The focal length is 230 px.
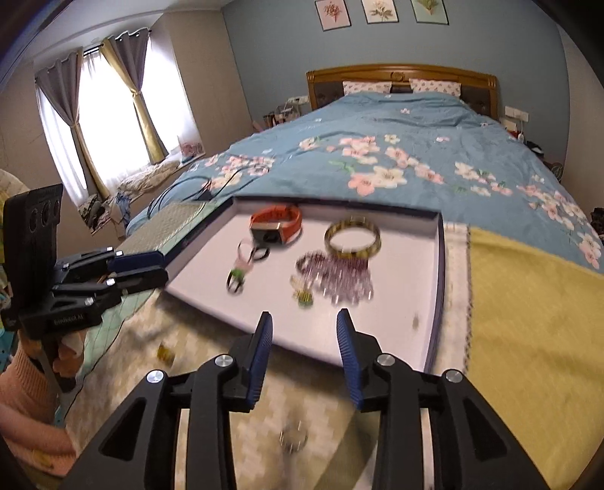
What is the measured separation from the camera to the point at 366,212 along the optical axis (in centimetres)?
26.1

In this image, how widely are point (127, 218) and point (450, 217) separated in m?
2.23

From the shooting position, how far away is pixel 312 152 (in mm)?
632

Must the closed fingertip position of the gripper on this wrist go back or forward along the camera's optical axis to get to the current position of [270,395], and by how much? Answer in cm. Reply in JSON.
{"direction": "forward", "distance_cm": 1.9}

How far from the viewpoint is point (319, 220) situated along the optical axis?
292 millimetres

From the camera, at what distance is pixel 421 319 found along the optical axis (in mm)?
167

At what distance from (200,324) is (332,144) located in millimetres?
646

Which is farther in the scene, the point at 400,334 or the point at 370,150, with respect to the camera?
the point at 370,150

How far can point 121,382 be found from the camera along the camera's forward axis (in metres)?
0.16

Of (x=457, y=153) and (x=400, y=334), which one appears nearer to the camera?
(x=400, y=334)

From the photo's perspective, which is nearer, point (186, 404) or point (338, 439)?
point (186, 404)

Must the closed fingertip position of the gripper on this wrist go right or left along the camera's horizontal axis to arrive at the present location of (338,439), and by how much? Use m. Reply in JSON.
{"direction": "right", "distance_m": 0.021}

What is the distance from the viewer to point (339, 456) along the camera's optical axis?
107 millimetres

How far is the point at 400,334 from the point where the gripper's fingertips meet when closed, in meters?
0.08

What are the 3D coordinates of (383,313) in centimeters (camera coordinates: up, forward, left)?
(-4.4, 18.1, -6.6)

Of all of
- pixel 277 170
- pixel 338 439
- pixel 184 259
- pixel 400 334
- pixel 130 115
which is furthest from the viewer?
pixel 130 115

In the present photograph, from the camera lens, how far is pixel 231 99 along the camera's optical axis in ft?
7.11

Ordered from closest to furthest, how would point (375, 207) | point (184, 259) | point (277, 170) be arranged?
point (375, 207), point (184, 259), point (277, 170)

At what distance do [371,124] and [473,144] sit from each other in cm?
47.0

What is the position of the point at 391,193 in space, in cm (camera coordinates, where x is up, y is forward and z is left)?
(13.8, 43.8, -18.1)

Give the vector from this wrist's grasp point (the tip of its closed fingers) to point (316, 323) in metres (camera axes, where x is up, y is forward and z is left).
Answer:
(-0.015, 0.059, -0.009)

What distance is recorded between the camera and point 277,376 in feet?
0.52

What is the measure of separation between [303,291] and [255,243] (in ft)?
0.35

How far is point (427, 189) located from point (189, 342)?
513mm

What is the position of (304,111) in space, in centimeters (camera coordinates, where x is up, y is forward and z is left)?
(161.8, 213.1, -1.6)

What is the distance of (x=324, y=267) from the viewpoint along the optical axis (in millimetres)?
228

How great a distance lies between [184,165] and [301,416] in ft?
8.27
